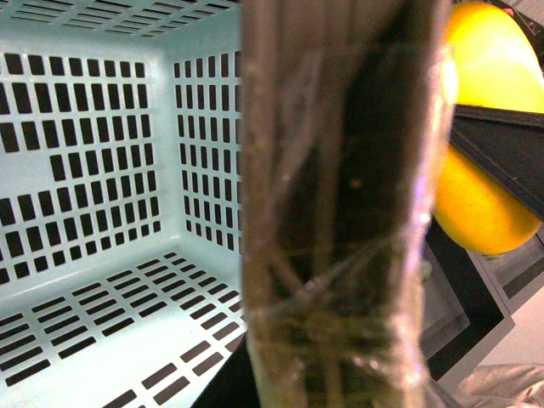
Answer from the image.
[request] Please report the distance between the lens and point (164, 370).
[reply] about 23.1 centimeters
[request] So how far away from us is point (136, 248) in this picture?
[reply] about 33.7 centimeters
[request] quick q: point (56, 184) under 10 centimeters from the cam?
[reply] no
[request] Which has more distance from the camera: point (121, 183) or point (151, 373)?
[reply] point (121, 183)
[request] Please tell me the depth of point (73, 121) as seen from the camera.
[reply] about 25.8 centimeters
[request] Can you measure point (76, 167) to point (121, 183)?
[reply] about 4.5 centimeters
[request] What distance separates point (136, 248) from point (56, 184)?
[reply] about 10.0 centimeters
[request] depth of point (76, 167)
[reply] about 26.9 centimeters
